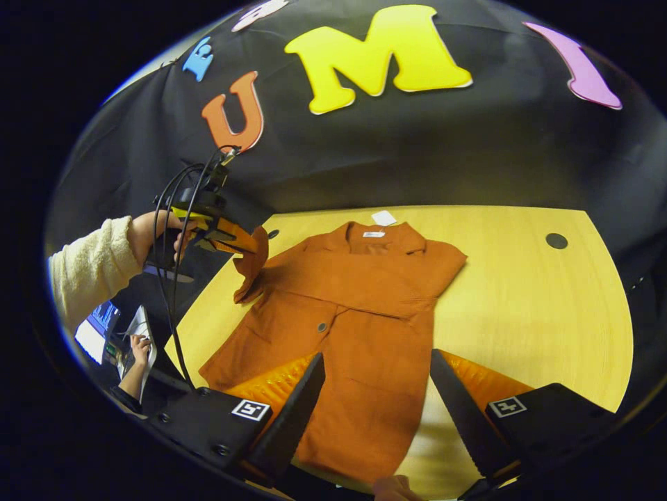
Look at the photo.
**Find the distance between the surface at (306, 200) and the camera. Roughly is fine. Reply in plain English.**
The camera is 30 in from the surface at (306, 200).

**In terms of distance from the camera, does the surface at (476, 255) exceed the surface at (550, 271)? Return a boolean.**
true

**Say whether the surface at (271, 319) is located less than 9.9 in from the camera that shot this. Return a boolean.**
false

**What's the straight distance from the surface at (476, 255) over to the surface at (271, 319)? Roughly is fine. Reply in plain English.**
Approximately 18 in.

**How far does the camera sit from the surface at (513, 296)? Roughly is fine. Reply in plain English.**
11 in or so.

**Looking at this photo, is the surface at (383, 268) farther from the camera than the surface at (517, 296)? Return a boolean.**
true

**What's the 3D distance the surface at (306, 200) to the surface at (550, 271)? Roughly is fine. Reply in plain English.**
approx 29 in

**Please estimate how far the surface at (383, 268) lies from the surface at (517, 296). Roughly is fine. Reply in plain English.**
Around 10 in, point to point.

